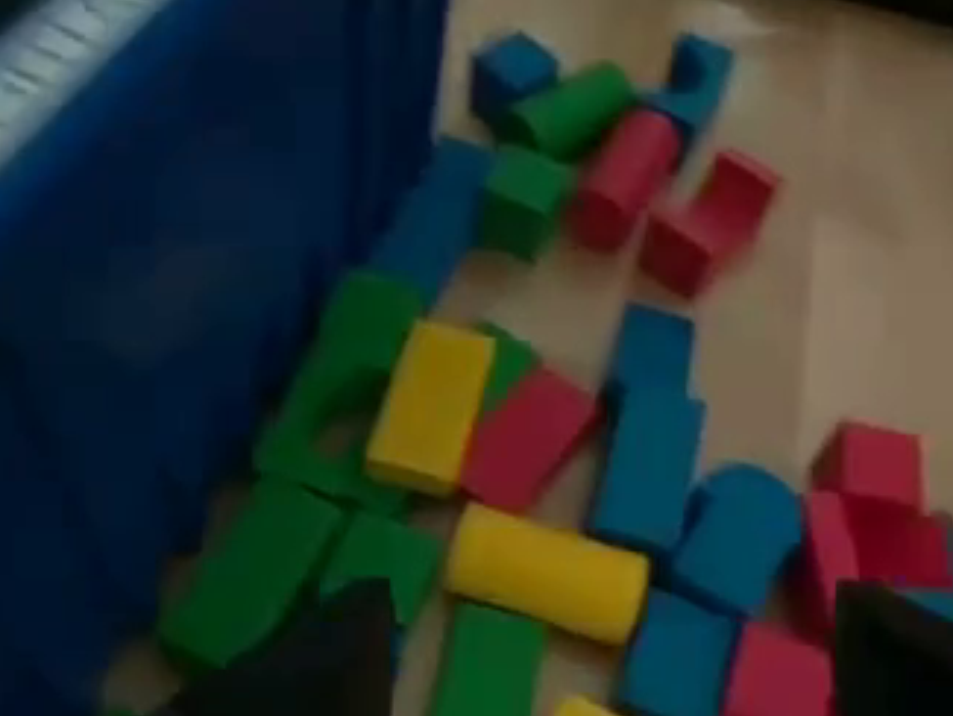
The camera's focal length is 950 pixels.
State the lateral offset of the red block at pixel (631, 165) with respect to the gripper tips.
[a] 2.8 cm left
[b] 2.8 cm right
[b]
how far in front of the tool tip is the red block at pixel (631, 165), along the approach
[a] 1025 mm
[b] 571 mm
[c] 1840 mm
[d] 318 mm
[d]
